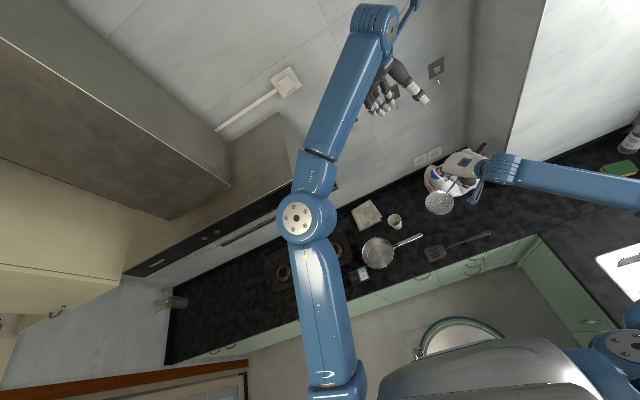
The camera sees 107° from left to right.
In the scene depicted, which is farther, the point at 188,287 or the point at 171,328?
the point at 188,287

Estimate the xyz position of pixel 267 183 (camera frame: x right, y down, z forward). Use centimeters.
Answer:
(-17.3, -5.4, 78.6)

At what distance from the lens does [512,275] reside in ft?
5.719

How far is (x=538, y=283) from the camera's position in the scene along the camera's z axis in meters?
1.495

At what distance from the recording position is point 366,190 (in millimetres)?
1541

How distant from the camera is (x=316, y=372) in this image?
1.565 feet

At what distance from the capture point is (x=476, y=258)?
1.385m

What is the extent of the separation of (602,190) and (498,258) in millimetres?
1118

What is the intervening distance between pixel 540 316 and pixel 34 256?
2621 mm

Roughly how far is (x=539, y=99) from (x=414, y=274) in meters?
0.914

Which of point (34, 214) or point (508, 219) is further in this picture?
point (508, 219)

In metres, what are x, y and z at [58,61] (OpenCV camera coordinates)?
(-0.555, -0.294, 0.506)

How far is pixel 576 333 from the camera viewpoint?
1.333m

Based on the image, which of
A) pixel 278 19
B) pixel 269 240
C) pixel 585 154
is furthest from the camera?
pixel 269 240

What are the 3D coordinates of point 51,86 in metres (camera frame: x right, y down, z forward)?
(-0.571, -0.241, 0.507)

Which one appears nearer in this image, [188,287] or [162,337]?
[162,337]

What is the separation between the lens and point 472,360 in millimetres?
398

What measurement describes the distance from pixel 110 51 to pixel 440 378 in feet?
3.499

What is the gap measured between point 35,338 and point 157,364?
0.706 metres

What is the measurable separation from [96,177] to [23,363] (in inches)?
50.69

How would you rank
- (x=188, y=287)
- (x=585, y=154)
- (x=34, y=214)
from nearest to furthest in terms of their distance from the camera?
(x=34, y=214)
(x=585, y=154)
(x=188, y=287)

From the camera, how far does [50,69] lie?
1.589 ft

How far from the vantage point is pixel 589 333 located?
1202 millimetres
